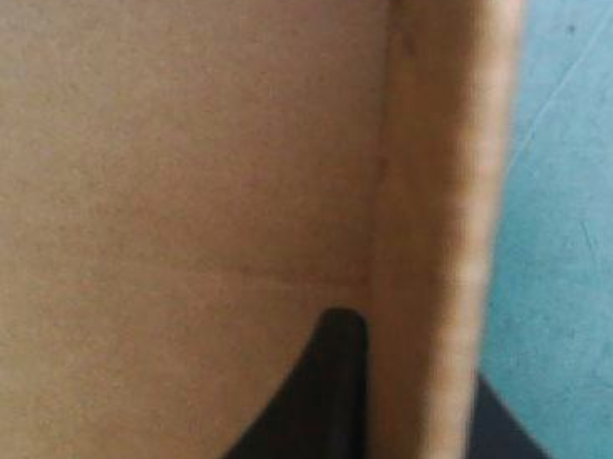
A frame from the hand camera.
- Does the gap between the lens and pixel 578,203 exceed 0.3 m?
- nope
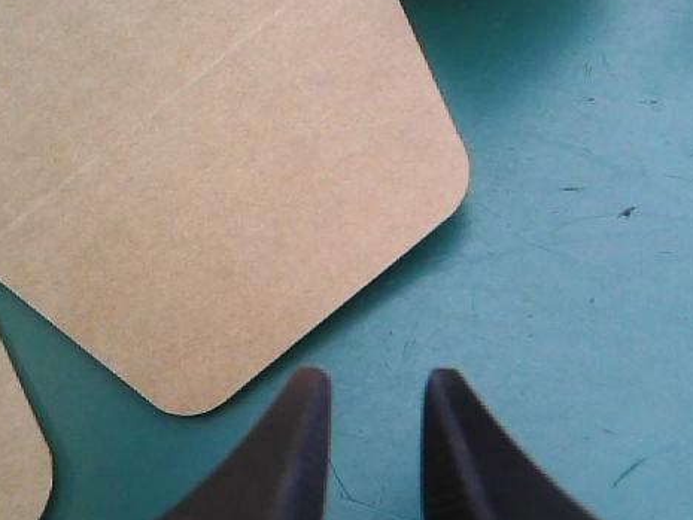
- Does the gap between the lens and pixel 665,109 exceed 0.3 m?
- nope
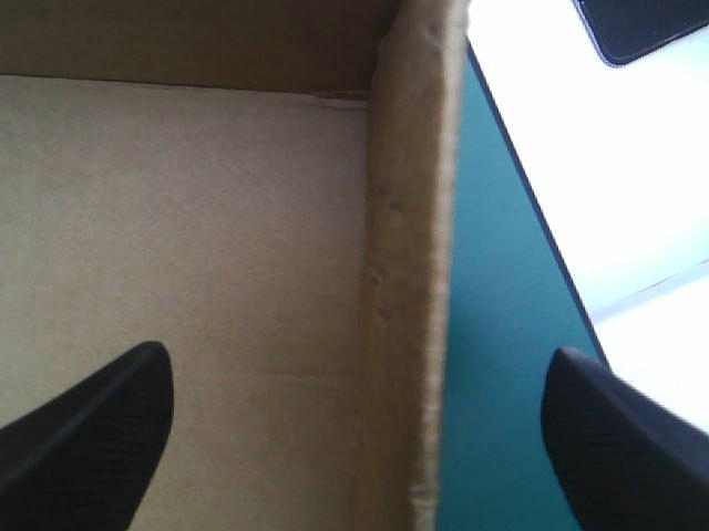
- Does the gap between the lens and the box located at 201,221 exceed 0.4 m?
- nope
